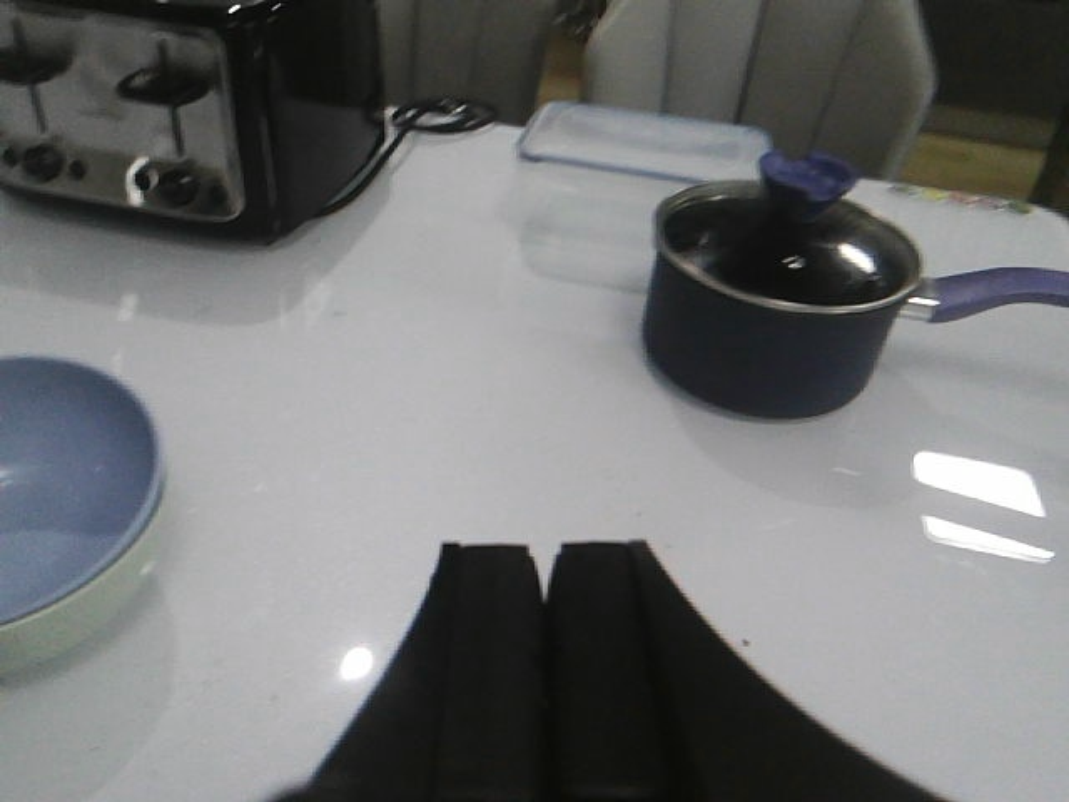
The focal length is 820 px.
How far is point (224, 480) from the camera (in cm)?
45.7
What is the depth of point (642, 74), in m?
1.253
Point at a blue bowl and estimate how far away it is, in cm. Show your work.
Pixel: (79, 443)
Opposite edges: (81, 366), (81, 639)
Apparent size = 639 − 366 = 273 px
Physical size ≈ 12.7 cm
Depth = focal length × physical size ÷ apparent size = 820 × 12.7 ÷ 273 = 38.1 cm
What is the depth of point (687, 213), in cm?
55.3
